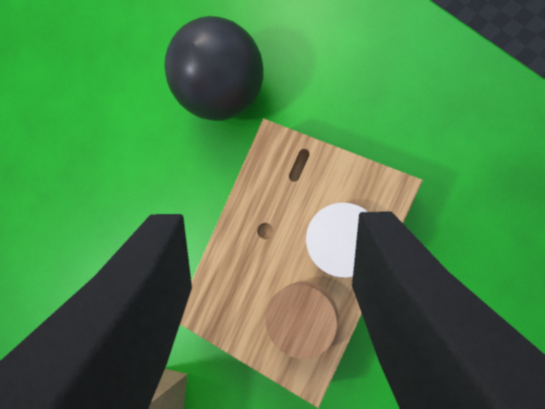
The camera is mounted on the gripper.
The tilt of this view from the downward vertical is 15 deg.
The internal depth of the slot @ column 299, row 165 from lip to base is 1.0cm.
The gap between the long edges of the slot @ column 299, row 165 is 0.7cm.
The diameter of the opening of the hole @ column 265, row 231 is 1.0cm.
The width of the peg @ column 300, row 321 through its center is 4.0cm.
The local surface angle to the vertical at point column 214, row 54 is 67 deg.
